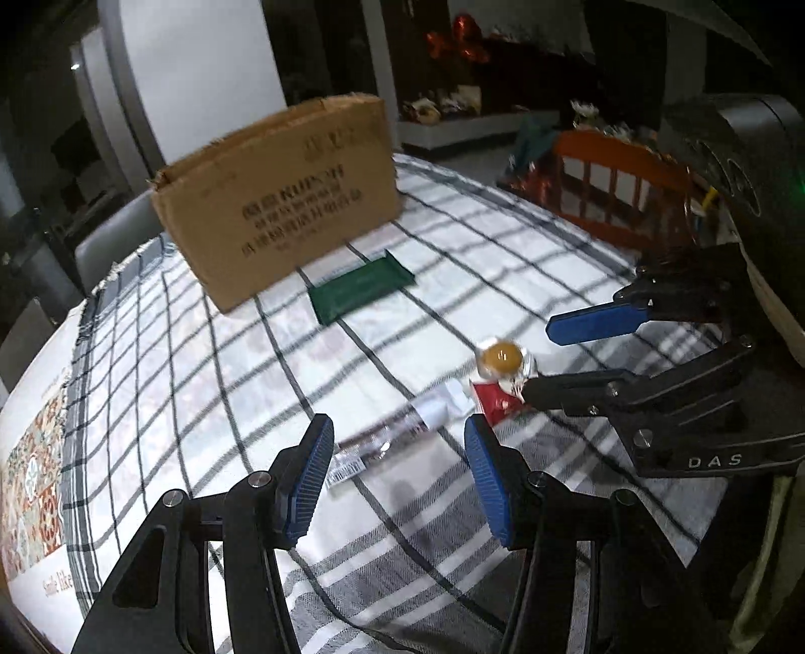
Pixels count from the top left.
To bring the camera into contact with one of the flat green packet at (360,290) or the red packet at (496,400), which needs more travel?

The flat green packet.

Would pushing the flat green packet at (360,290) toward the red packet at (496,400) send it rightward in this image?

Yes.

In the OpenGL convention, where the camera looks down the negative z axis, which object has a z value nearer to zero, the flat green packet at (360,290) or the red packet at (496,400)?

The red packet.

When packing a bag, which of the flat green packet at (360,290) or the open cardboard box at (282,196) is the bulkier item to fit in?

The open cardboard box.

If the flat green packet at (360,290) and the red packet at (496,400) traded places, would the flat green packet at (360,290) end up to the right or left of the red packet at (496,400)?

Right.

